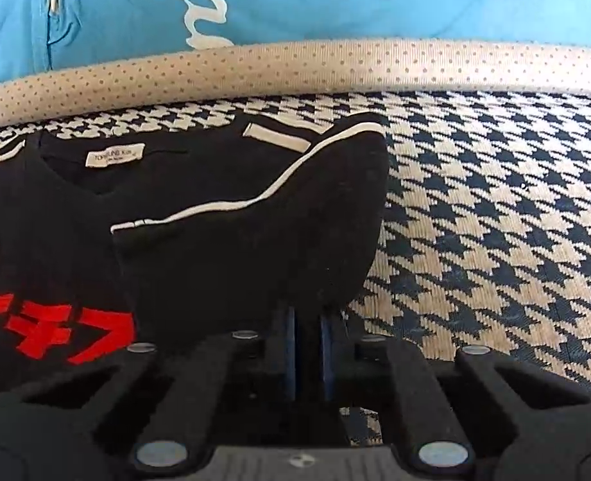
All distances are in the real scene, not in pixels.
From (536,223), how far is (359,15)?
0.206 m

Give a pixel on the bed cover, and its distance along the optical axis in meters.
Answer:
(555, 218), 0.237 meters

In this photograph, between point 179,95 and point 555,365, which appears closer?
point 555,365

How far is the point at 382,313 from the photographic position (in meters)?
0.213

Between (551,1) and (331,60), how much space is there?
194mm

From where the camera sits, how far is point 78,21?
339 millimetres

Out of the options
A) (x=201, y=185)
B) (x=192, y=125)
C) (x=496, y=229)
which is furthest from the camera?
(x=192, y=125)

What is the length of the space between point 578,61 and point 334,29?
201mm

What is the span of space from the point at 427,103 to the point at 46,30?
0.322 m

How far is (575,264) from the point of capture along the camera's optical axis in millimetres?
216

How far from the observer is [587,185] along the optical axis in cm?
25.0

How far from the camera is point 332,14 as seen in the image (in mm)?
333

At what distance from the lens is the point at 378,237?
0.758ft

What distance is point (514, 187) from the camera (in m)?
0.255

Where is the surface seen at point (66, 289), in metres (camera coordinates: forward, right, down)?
(0.228, -0.118, 0.027)

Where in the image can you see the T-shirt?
(233,249)

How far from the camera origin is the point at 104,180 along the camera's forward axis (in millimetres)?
281

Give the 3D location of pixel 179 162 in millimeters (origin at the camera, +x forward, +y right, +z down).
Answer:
(281, -70, -46)

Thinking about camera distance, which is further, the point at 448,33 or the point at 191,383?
the point at 448,33
